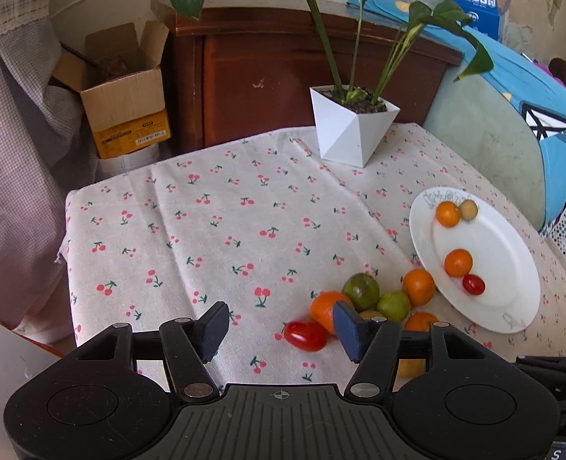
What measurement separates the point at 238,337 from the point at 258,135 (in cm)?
25.4

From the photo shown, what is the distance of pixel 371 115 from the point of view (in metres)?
0.282

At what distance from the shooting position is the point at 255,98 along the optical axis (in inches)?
12.13

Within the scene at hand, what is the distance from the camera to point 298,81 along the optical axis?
0.316m

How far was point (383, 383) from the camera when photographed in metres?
0.058

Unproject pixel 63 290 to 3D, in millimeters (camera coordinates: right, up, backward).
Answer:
(-369, -98, -365)

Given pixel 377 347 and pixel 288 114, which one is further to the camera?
pixel 288 114

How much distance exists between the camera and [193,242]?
23.4 cm

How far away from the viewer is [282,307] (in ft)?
0.682

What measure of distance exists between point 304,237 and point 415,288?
107 mm

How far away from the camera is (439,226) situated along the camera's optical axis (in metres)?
0.285

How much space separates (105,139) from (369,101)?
38.1 cm

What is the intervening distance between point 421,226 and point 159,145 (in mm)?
417

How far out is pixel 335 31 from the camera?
260mm

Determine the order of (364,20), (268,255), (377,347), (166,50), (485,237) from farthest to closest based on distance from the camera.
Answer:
1. (166,50)
2. (485,237)
3. (364,20)
4. (268,255)
5. (377,347)

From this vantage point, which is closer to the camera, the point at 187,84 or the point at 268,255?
the point at 268,255

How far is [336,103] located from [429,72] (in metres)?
0.255

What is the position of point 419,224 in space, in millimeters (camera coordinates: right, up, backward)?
(142, 7, -273)

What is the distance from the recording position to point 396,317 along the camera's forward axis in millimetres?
193

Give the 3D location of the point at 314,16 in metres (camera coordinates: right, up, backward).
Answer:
(0.032, 0.220, -0.232)

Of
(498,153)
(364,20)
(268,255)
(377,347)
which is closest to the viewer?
(377,347)

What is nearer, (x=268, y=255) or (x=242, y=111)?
(x=268, y=255)

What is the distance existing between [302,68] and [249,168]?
13.9 cm
